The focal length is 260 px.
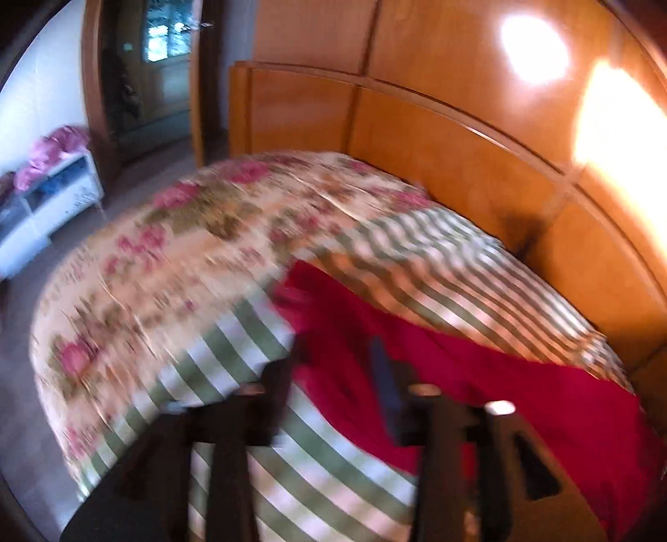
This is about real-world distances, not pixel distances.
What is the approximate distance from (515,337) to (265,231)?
27.4 cm

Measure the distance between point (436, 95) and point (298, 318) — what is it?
39.6 centimetres

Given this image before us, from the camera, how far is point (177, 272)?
0.617 ft

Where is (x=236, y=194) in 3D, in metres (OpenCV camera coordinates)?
(-0.106, -0.094, 0.261)

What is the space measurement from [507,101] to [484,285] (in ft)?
0.927

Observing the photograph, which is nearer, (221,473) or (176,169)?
(221,473)

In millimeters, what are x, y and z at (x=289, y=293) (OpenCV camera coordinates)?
(-31, 11, 189)

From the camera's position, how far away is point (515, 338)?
0.686ft

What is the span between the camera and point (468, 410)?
0.220ft

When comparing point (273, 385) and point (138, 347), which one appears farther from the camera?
point (138, 347)

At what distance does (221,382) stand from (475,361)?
0.637ft

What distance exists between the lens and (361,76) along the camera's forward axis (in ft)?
1.170

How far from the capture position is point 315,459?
125mm

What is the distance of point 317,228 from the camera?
0.825 feet

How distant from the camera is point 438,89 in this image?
298 mm

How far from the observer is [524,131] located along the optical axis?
0.249 meters

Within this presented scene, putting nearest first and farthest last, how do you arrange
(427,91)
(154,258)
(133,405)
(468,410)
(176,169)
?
(468,410), (133,405), (154,258), (427,91), (176,169)

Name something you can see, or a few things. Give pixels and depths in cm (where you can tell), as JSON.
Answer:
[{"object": "floral quilt", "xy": [188, 250], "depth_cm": 20.3}, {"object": "dark doorway", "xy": [167, 84]}]
